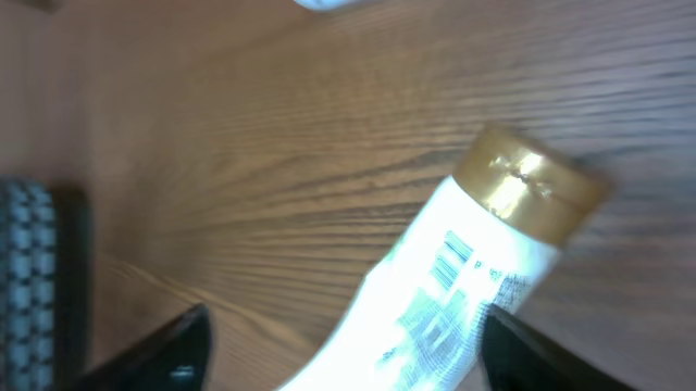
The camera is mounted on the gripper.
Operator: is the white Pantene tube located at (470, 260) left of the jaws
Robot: nope
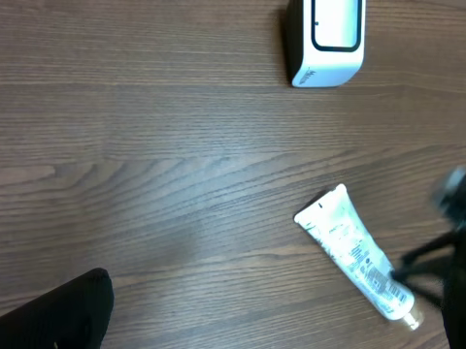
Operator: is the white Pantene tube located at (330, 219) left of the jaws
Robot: nope
